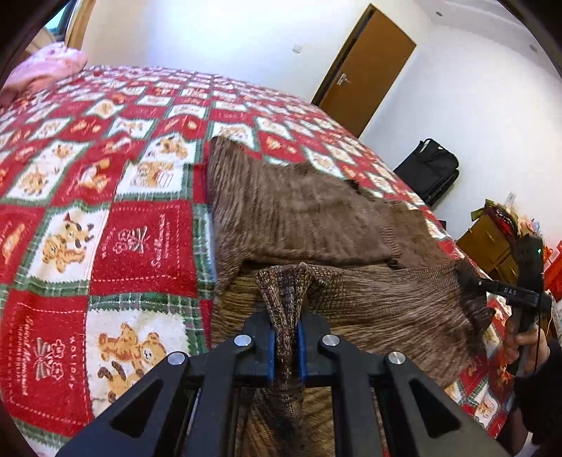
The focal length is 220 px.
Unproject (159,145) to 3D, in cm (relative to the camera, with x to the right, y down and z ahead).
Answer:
(-15.6, -12.2, 21.9)

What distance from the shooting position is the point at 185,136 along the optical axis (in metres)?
0.258

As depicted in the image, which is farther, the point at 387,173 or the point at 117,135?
the point at 387,173

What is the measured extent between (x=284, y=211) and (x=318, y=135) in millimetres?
429

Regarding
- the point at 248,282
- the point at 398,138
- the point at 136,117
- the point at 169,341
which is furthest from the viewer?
the point at 398,138

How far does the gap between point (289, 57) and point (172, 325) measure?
2.254 metres

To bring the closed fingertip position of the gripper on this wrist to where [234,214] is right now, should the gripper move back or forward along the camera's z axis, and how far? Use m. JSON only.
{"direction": "forward", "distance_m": 0.042}

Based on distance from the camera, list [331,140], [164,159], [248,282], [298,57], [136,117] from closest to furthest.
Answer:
1. [248,282]
2. [164,159]
3. [136,117]
4. [331,140]
5. [298,57]

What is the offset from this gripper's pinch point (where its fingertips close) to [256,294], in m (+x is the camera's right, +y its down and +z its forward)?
(-0.017, 0.000, 0.010)

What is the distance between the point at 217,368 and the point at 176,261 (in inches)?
3.68

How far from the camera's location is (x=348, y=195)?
0.319 metres

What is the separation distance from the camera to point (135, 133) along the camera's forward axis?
238 mm

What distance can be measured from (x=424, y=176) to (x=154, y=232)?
2.069 m

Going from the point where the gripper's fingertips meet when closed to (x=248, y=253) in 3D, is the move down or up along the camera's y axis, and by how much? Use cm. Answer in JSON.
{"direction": "up", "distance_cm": 2.7}

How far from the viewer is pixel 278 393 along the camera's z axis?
0.087 m

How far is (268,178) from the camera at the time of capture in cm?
24.4

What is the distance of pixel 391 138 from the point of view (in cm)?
203.1

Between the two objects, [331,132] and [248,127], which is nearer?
[248,127]

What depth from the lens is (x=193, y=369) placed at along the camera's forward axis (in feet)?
0.206

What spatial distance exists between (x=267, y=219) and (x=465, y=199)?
77.28 inches

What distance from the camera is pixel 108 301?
0.318 ft

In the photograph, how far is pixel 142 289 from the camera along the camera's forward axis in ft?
0.365

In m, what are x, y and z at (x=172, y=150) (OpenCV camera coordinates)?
(-0.136, -0.112, 0.223)

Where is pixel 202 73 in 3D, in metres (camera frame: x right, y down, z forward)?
(-0.423, -0.876, 0.812)

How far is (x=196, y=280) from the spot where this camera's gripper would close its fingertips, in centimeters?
5.7

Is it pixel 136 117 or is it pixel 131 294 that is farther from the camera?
pixel 136 117

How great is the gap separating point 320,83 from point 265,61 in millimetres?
645
